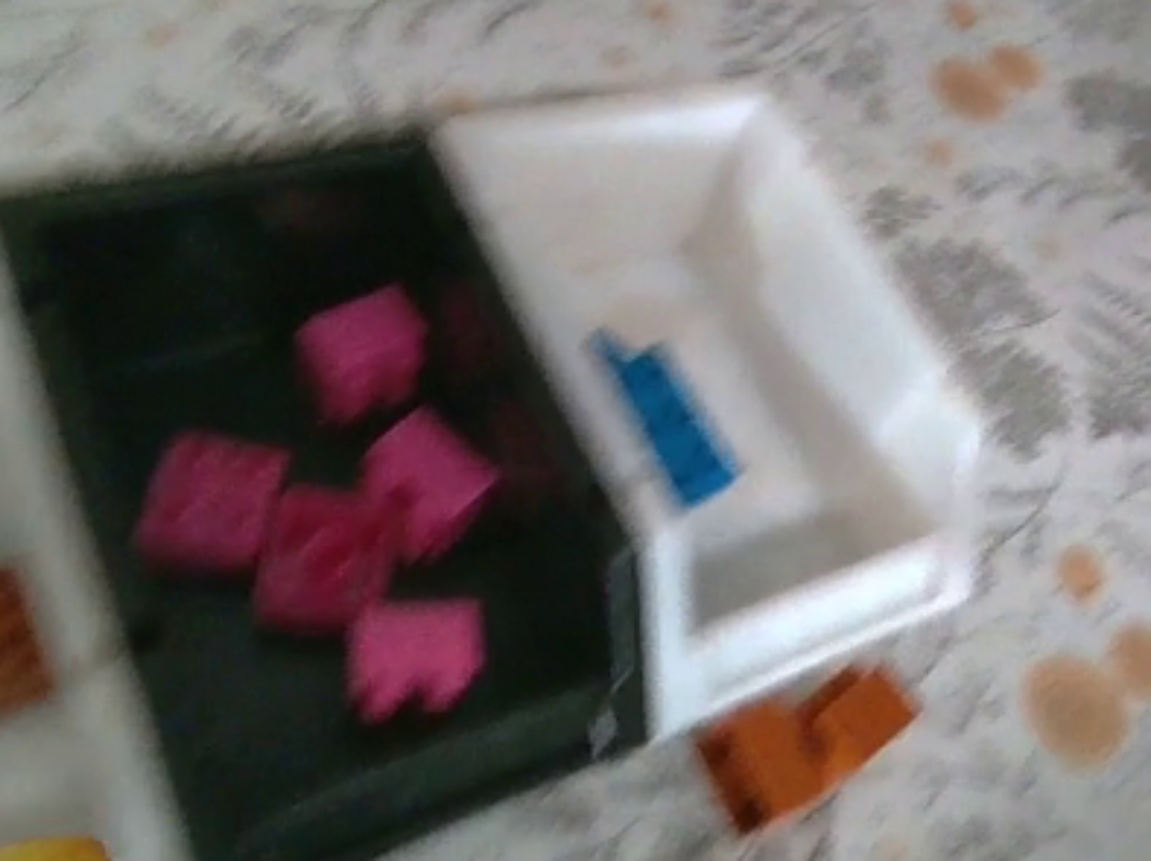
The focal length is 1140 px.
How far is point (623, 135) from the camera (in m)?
0.359
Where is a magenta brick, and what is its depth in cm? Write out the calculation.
Location: (217, 483)
Edge pixels: (193, 569), (228, 439)
Span in pixels = sqrt((228 - 193)**2 + (569 - 439)**2) = 135 px
Actual span ~ 3.7 cm
Depth = focal length * actual span / span in pixels = 1140 * 3.7 / 135 = 31.2 cm
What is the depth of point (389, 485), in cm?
32.5
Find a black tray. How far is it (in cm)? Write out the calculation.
Location: (170, 284)
Edge pixels: (241, 167), (451, 820)
Span in pixels = sqrt((451 - 241)**2 + (820 - 167)**2) = 686 px
Actual span ~ 17.8 cm
Depth = focal length * actual span / span in pixels = 1140 * 17.8 / 686 = 29.6 cm
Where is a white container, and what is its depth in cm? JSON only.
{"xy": [670, 220], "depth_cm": 41.4}
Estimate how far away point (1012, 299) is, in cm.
48.6
